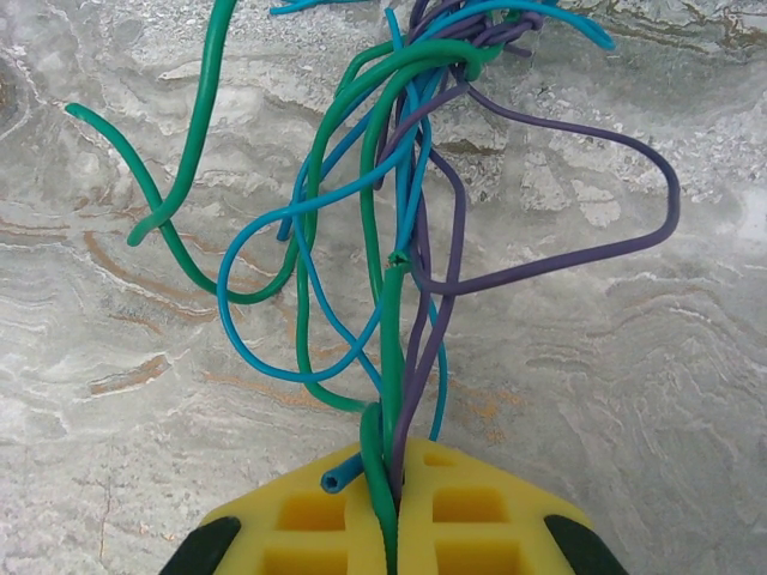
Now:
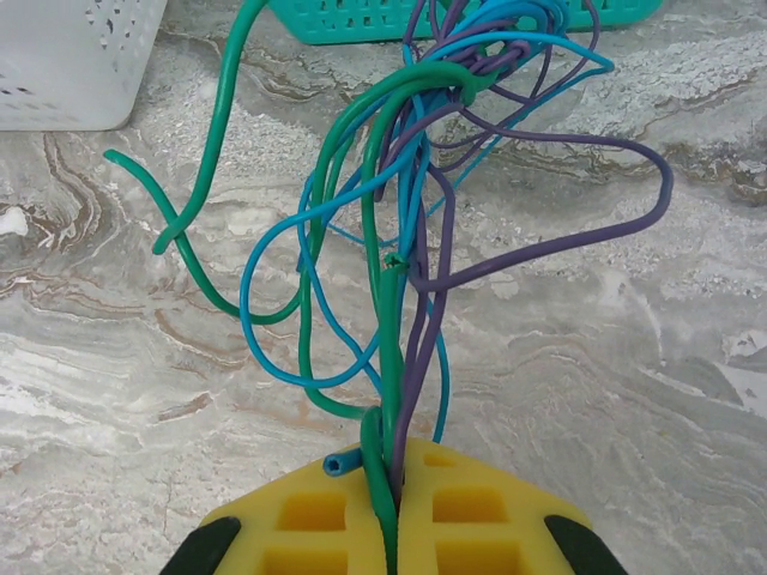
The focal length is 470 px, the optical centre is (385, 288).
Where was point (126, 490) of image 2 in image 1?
[43, 495]
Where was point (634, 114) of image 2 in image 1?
out of view
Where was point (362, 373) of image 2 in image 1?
hidden
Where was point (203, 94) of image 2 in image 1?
out of view
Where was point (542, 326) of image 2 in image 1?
[655, 266]
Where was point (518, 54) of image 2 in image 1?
moved
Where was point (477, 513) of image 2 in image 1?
on the gripper
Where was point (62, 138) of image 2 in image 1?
out of view
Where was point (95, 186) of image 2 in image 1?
out of view
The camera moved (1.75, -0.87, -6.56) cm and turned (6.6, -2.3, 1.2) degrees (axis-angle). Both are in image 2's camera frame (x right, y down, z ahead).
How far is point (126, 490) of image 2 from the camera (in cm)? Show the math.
Same point in image 1: (43, 495)
Lens distortion: small
With the camera's turn undone = (43, 495) rotated by (-6.6, 2.3, -1.2) degrees = (57, 564)
Disparity in y = 564 - 490 = 74 px
Pixels from centre = 564 - 288 = 276 px
Depth = (focal length * move down - pixels from centre * move ahead) / disparity = (470 * (-0.87) - 276 * (-6.56)) / 74 = (-408.9 - (-1810.56)) / 74 = 1401.66 / 74 = 18.9 cm
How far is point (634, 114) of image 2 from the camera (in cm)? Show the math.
Same point in image 1: out of view, so can't triangulate
Depth: about 22.8 cm
